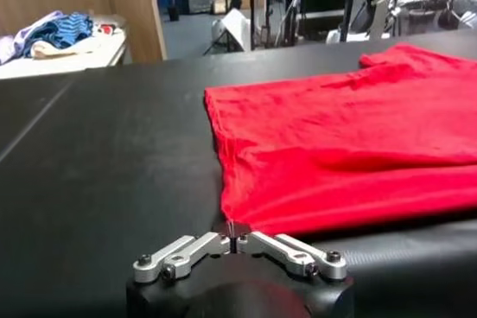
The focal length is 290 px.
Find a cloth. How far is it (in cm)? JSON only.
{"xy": [66, 30], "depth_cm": 80.7}
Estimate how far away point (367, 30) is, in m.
2.74
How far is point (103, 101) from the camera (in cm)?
49.3
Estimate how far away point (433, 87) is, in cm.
42.8
